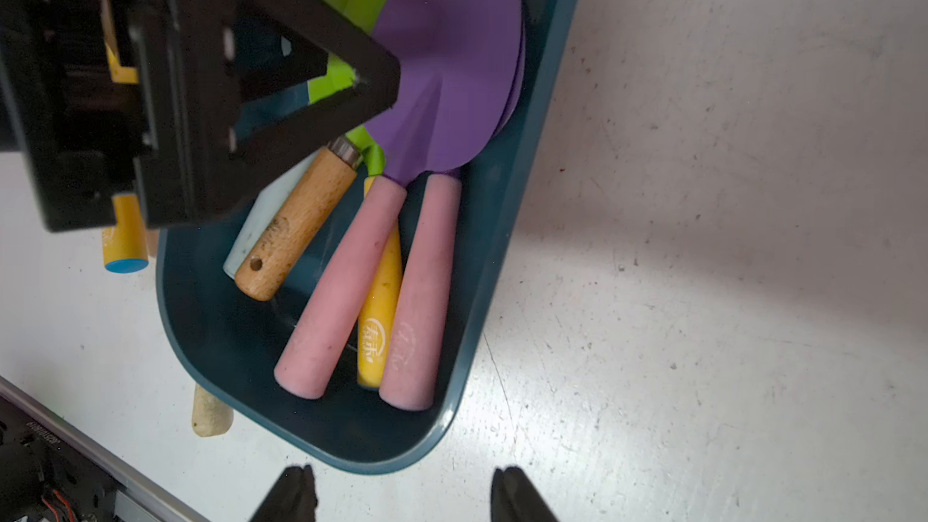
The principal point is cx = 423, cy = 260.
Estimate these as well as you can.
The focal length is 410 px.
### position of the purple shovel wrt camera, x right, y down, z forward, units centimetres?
(1.7, -10.0, 18.5)

